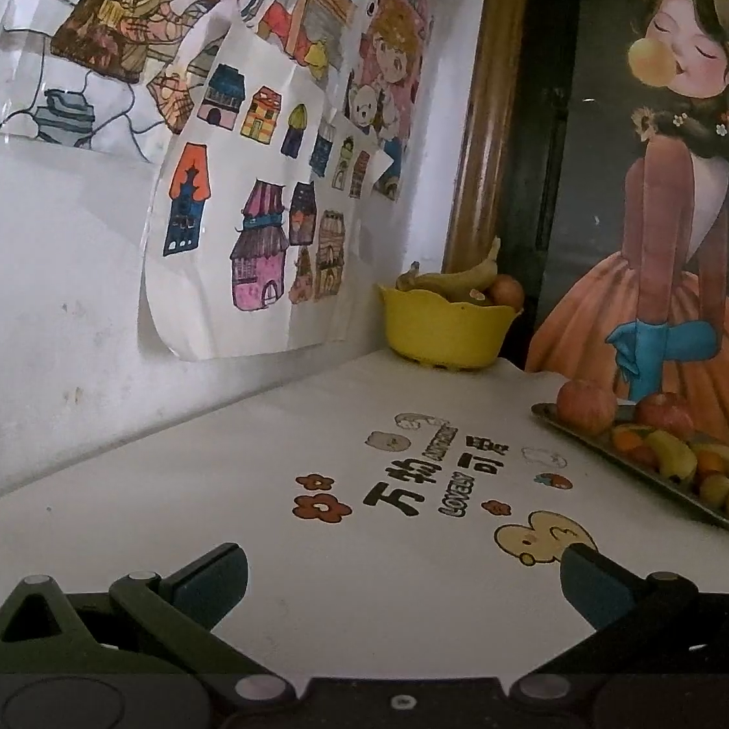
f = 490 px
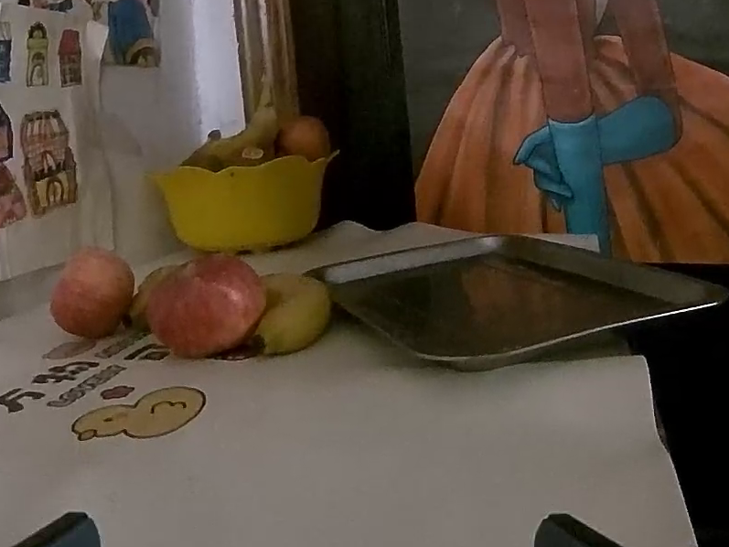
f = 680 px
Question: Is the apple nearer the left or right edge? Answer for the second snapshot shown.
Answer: left

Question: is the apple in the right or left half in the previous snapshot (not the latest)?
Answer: right

